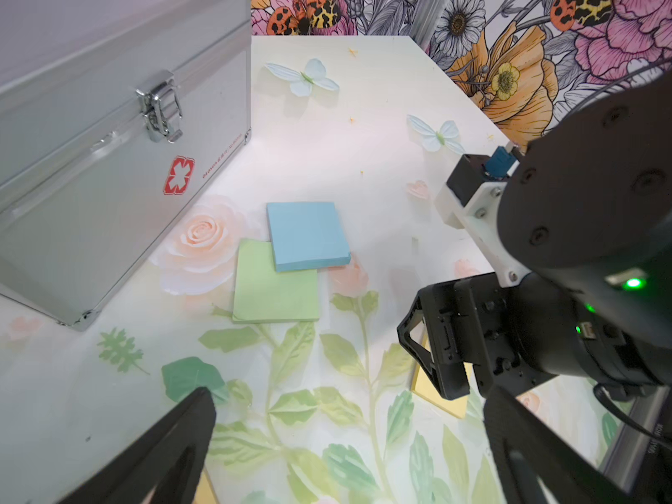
Q: How far to the left or right of where the gripper is pointing is the green square? Roughly is fine. Tell me briefly.
A: Roughly 73 mm left.
Q: How much reach is still needed along the approach axis to get level with the green square? Roughly is fine. Tell me briefly.
A: 156 mm or so.
